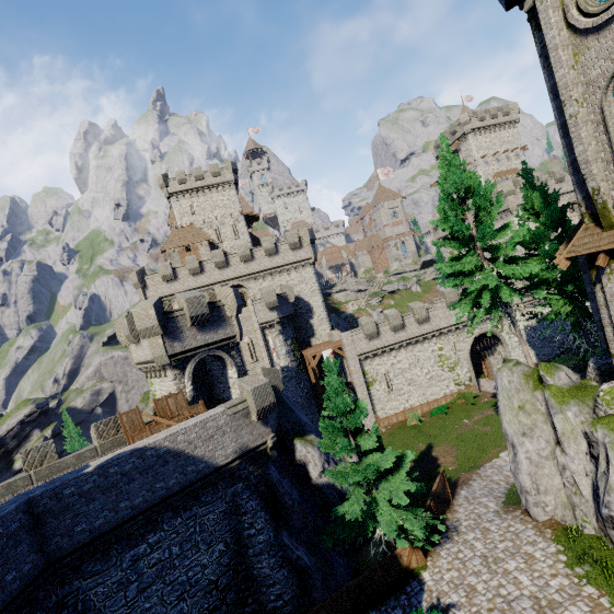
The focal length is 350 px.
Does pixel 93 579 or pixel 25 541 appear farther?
pixel 93 579

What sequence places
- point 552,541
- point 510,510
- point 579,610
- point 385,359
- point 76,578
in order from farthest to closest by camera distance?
point 385,359, point 510,510, point 552,541, point 76,578, point 579,610

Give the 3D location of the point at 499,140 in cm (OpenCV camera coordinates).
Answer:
(3394, -2932, 6295)

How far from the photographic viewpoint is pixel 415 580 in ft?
50.6

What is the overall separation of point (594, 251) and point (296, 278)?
31.7m

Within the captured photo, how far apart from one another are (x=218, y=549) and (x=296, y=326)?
2746 centimetres

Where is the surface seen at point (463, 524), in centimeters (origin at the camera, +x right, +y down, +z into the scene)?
(805, 1123, 1794)

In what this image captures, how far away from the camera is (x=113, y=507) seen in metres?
14.1

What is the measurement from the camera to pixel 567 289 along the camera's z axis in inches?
788

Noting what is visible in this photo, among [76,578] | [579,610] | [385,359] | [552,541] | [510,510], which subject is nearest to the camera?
[579,610]

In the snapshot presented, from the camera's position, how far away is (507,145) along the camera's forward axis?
6321cm

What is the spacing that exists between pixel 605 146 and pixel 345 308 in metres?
61.3

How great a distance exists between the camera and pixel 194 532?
16297 millimetres

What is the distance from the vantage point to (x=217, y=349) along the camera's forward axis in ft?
75.9

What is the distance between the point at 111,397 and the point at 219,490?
71292 millimetres

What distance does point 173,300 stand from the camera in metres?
40.0

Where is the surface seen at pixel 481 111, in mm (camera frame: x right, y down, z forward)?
(29862, -33643, 61384)

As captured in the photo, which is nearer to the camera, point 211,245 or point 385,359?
point 385,359

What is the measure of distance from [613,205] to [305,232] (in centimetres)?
3189

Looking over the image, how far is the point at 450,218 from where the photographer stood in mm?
18510

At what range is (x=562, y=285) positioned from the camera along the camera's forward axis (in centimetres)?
2050

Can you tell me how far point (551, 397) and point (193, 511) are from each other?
57.9 ft
